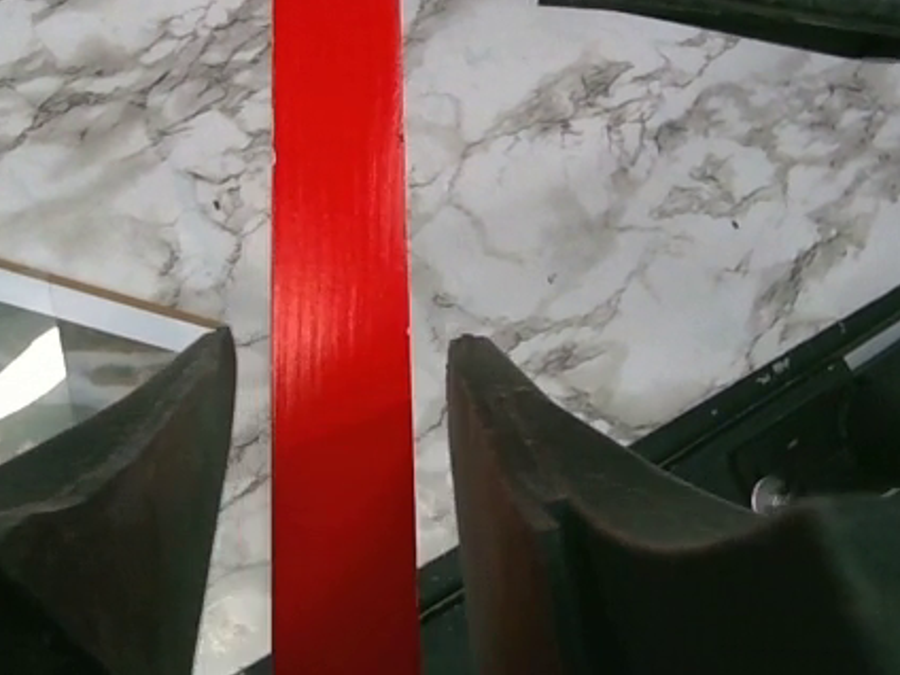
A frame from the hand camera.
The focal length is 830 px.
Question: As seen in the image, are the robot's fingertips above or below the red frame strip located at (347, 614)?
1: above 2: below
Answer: 1: above

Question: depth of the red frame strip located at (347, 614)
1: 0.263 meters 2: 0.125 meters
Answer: 2: 0.125 meters

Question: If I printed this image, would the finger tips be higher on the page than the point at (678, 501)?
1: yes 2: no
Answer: 1: yes

